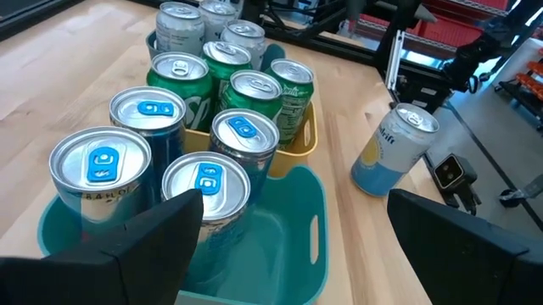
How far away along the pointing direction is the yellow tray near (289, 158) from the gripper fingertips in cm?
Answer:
18.3
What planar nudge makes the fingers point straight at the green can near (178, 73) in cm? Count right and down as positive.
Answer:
[-10.7, -3.9]
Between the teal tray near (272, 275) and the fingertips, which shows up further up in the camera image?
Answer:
the fingertips
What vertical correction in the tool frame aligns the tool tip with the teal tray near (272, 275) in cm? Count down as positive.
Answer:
15.5
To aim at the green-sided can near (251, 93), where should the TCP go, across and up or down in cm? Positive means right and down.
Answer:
[-3.3, -1.9]
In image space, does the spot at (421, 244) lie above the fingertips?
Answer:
no
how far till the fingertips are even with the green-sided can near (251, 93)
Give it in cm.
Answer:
18.6
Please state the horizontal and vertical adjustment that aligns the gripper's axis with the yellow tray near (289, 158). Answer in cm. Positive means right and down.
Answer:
[0.6, 4.9]
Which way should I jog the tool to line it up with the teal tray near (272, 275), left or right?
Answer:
left
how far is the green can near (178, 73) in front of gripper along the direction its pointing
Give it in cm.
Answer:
19.0
